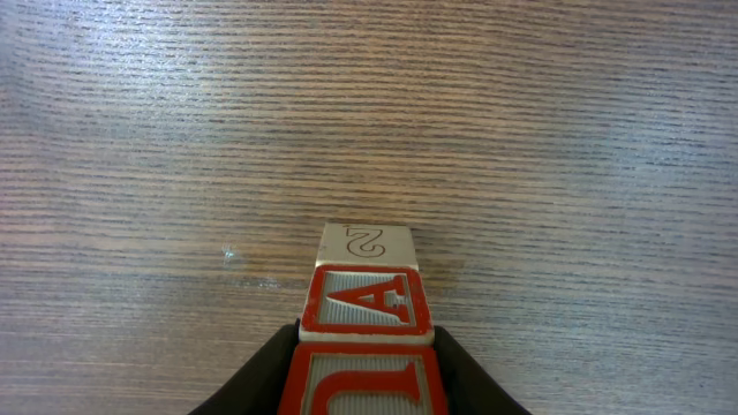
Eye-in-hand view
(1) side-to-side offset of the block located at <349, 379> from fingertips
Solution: 0.3 cm to the left
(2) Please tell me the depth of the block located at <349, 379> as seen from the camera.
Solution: 7.3 cm
